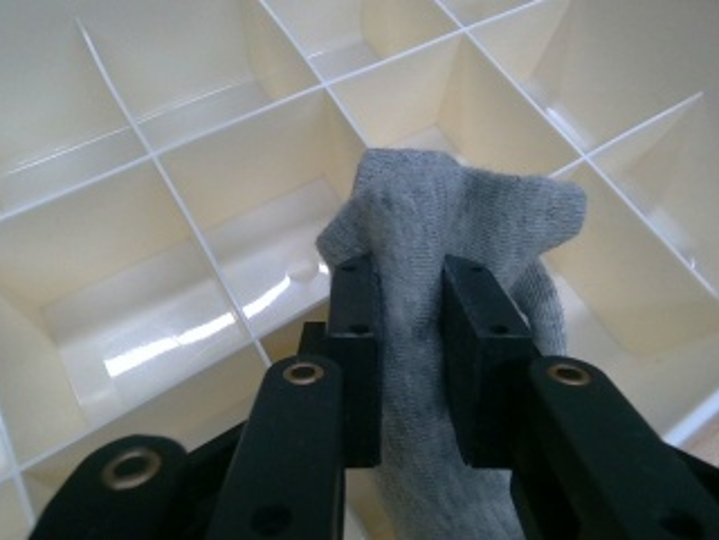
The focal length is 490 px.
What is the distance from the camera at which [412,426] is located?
88 mm

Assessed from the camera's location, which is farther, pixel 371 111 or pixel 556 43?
pixel 556 43

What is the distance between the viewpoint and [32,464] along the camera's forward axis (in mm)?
104

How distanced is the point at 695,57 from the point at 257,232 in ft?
0.54

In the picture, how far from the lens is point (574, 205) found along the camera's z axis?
3.56 inches

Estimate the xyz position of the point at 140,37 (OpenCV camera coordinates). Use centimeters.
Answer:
(-7.9, -8.3, 17.4)

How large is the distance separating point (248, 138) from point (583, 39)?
5.57 inches

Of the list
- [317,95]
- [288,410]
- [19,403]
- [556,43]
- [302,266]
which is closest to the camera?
[288,410]

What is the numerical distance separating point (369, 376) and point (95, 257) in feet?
0.40

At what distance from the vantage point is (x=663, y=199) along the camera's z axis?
197 mm

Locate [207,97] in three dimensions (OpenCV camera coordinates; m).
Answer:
(-0.064, -0.073, 0.207)

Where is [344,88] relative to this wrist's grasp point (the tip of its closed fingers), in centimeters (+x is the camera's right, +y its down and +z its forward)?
(-1.5, -6.8, 5.0)

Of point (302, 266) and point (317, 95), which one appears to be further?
point (302, 266)

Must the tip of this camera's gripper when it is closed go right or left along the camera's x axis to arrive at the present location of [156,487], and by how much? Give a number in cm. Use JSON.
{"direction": "left", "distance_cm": 3.2}

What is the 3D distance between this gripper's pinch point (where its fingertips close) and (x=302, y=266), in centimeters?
7.3

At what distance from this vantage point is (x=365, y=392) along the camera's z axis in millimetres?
77

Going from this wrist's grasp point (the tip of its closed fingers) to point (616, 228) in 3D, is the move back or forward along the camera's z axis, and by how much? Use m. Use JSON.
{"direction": "forward", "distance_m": 0.042}

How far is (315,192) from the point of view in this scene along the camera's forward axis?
0.19 meters

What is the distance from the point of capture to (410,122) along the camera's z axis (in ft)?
0.66

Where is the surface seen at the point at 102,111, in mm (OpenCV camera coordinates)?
(-99, -61, 187)

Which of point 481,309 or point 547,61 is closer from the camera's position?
point 481,309

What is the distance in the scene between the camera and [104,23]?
0.16 meters

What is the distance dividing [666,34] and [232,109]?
0.17m

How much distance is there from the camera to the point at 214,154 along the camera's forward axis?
15.2 cm

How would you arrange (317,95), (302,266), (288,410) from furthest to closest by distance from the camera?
1. (302,266)
2. (317,95)
3. (288,410)

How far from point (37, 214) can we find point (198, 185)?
0.153ft

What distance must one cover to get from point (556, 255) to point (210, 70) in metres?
0.16
